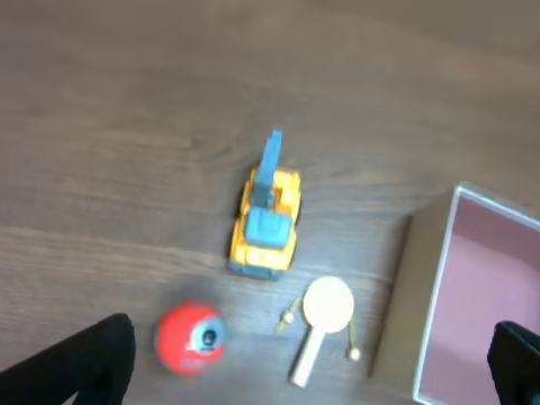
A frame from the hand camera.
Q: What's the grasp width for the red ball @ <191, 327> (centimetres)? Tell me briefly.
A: The red ball @ <191, 327> is approximately 5.3 centimetres in width.
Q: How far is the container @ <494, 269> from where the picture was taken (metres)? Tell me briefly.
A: In this image, the depth of the container @ <494, 269> is roughly 0.432 metres.
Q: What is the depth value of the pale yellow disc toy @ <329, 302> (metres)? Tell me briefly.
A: From the viewpoint of this photo, the pale yellow disc toy @ <329, 302> is 0.366 metres away.
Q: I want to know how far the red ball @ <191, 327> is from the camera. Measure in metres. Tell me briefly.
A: From the viewpoint of this photo, the red ball @ <191, 327> is 0.286 metres away.
